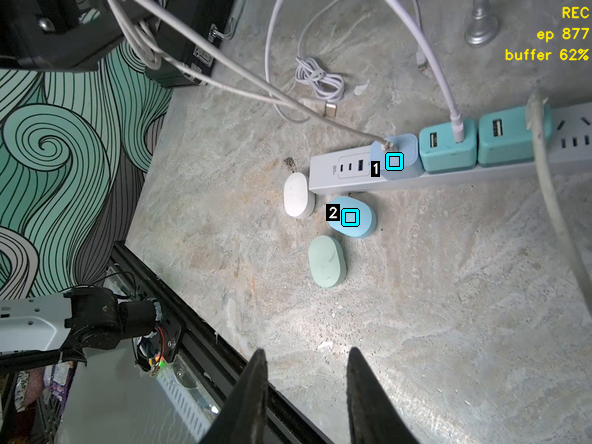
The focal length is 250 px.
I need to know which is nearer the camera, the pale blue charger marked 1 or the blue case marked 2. The pale blue charger
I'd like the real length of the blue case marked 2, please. ~61 millimeters
